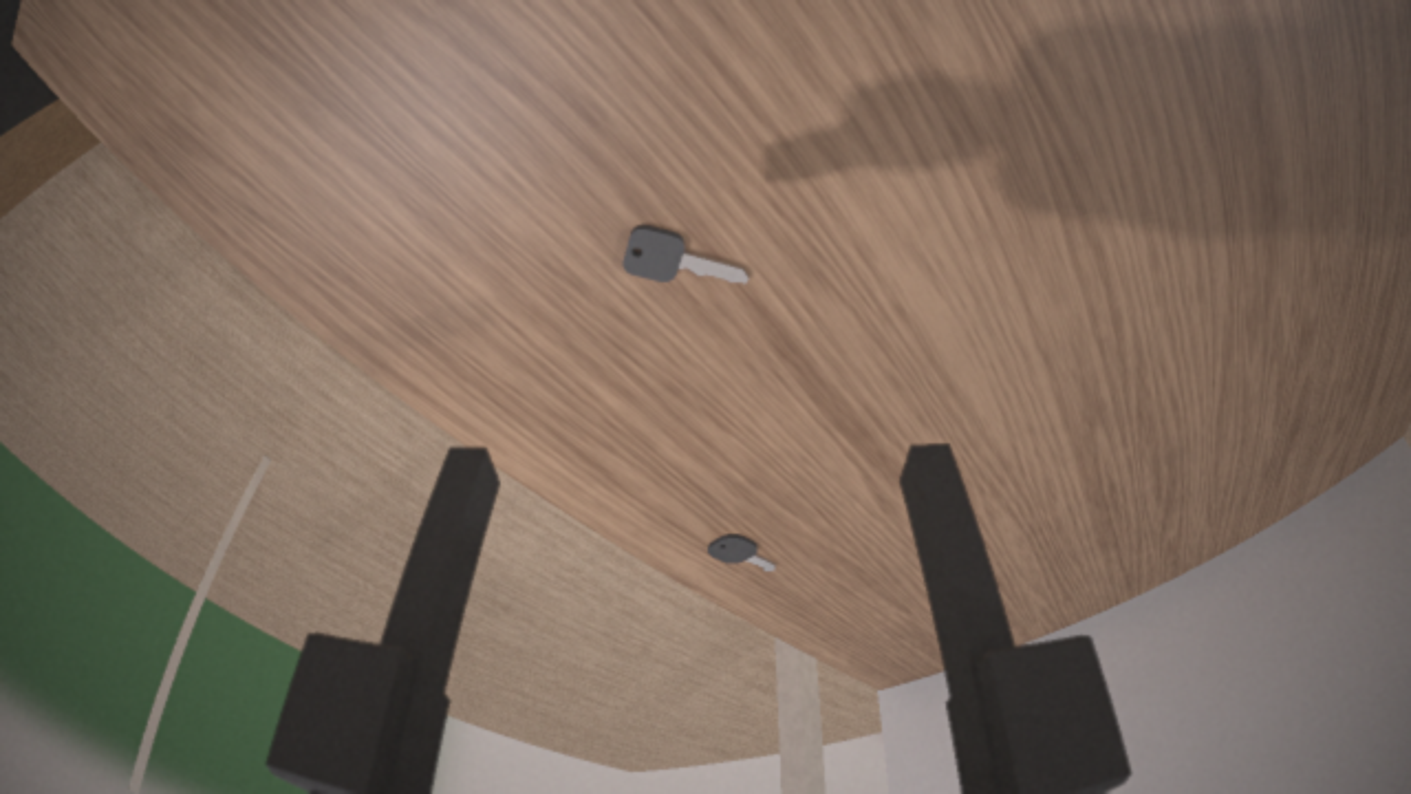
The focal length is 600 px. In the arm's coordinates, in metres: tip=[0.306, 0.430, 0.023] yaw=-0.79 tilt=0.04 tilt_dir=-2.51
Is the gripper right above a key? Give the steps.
Key: pixel (671, 256)
Where the gripper would land: (704, 211)
Gap right in the image ≈ -0.012 m
Gap up in the image ≈ -0.016 m
Image right, in the arm's axes = (cos(yaw), sin(yaw)) = (cos(-0.79), sin(-0.79)) = (0.704, -0.710)
Image up, in the arm's axes = (-sin(yaw), cos(yaw)) = (0.710, 0.704)
Move = gap right × image right + gap up × image up = -0.012 × (0.704, -0.710) + (-0.016) × (0.710, 0.704) = (-0.020, -0.003) m
Target = tip + move = (0.306, 0.430) + (-0.020, -0.003) = (0.286, 0.427) m
Distance to move = √((-0.020)² + (-0.003)²) = 0.02022 m
Lined up (within 0.02 m)? 0.02022 ≥ 0.02, so no
